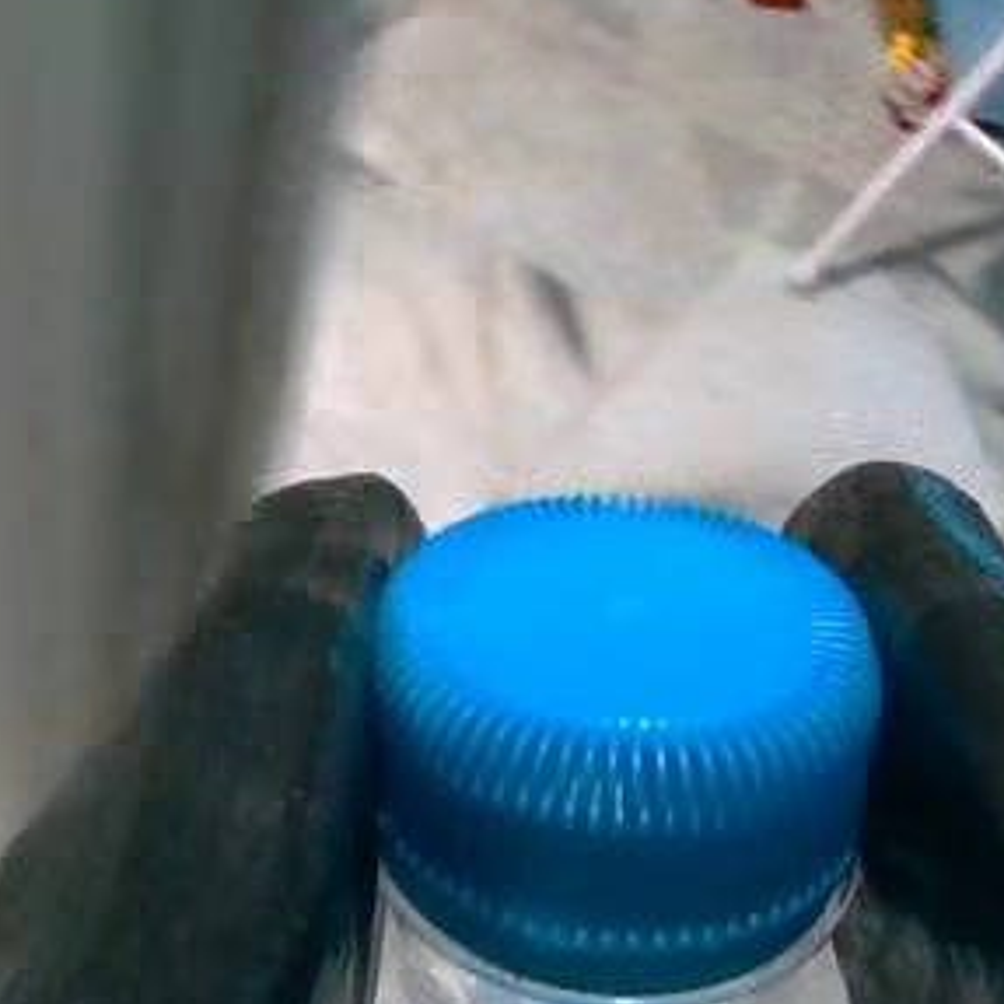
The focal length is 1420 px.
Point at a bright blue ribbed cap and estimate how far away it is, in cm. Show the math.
Pixel: (627, 722)
Edge pixels: (383, 735), (868, 763)
Size in pixels = √((868 - 383)² + (763 - 735)²) = 486 px
Real size ≈ 2.5 cm
Distance from the camera = focal length · real size / size in pixels = 1420 · 2.5 / 486 = 7.3 cm
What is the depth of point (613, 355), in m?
1.115
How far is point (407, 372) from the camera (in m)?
1.048
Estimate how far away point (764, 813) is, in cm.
6.9
